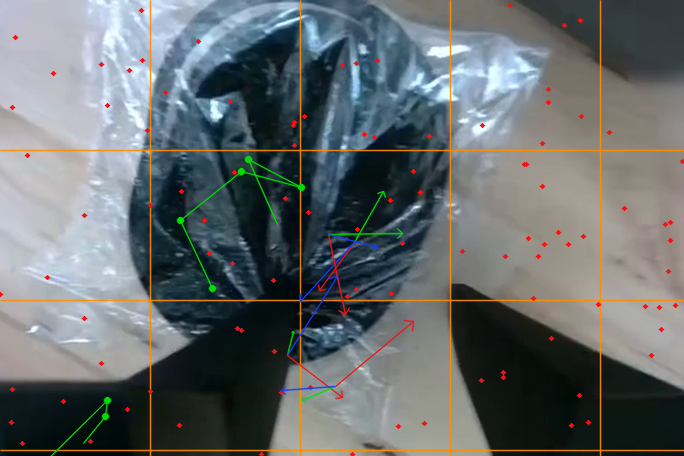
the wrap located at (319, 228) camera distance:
92 mm
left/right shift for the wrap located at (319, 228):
13 mm left
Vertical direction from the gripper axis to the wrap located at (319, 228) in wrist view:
up
